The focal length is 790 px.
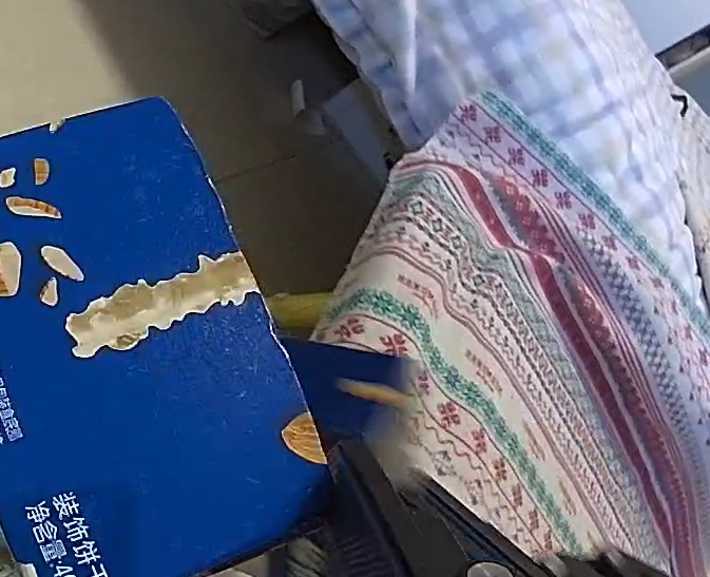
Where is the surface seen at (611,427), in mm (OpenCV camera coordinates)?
(247, 125, 569)

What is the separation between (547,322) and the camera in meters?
0.508

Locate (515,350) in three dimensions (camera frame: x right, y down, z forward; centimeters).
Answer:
(11.4, 4.2, 44.5)

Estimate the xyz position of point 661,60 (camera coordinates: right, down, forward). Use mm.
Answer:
(1211, -811, 2155)

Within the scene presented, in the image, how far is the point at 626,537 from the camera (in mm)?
543

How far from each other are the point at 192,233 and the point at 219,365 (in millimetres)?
24

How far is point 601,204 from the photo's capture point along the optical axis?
556mm

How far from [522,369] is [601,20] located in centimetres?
57.3

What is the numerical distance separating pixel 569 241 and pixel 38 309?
0.475 metres

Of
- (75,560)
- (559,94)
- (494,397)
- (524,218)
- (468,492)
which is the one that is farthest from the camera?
(559,94)

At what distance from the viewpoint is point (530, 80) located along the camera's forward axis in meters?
0.557

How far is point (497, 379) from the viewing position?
414 mm

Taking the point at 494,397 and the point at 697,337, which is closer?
the point at 494,397

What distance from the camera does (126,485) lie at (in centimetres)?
8.8

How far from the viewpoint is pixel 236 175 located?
77.8 centimetres

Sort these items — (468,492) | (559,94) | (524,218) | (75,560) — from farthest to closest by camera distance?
1. (559,94)
2. (524,218)
3. (468,492)
4. (75,560)

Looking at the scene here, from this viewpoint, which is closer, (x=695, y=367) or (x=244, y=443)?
(x=244, y=443)

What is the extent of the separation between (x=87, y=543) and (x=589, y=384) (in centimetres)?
53.0

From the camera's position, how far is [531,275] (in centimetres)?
49.8

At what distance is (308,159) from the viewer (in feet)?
2.962

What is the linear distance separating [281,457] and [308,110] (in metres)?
0.872

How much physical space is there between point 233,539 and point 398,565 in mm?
29

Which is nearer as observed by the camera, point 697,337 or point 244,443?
point 244,443
